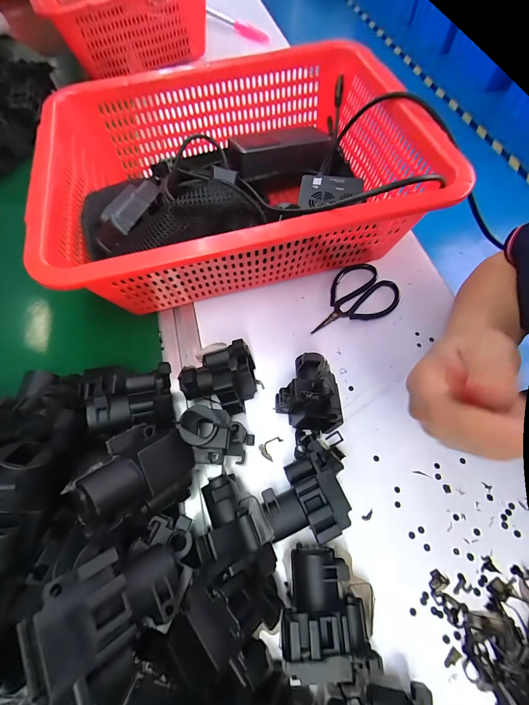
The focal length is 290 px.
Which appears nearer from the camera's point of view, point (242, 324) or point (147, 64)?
point (242, 324)

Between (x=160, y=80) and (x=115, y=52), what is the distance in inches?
12.15

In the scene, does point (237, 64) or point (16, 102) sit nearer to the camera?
point (237, 64)

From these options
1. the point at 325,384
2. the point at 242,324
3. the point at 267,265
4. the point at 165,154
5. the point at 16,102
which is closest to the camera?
the point at 325,384

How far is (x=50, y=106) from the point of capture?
1.059 feet

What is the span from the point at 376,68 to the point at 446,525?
1.582ft

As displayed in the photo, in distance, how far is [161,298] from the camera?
12.34 inches

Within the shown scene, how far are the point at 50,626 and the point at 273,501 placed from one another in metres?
0.143

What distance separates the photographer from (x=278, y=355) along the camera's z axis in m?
0.321

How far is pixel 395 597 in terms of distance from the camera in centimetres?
23.0

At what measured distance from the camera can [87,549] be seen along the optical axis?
18.4cm

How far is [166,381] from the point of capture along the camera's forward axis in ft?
0.884

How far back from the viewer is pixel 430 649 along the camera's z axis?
0.218m

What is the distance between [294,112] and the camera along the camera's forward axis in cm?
39.7

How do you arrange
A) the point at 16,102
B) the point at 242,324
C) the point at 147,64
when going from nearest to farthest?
the point at 242,324, the point at 16,102, the point at 147,64

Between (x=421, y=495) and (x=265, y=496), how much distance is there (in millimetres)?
142

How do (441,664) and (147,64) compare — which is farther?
(147,64)

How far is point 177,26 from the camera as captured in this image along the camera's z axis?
0.506 m

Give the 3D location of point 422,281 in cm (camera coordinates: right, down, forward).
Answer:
(19.1, -8.6, 35.5)

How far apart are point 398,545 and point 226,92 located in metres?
0.529

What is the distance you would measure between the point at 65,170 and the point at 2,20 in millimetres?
790

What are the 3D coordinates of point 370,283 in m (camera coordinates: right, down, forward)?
(0.128, -0.083, 0.352)

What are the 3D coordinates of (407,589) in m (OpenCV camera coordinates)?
(0.113, 0.188, 0.232)
